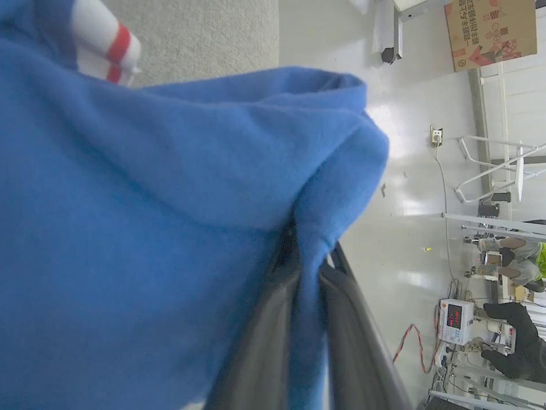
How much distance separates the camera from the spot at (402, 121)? Approx. 1.34 m
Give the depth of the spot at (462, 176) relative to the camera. Approx. 2.17 m
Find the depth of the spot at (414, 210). Approx. 1.50 m
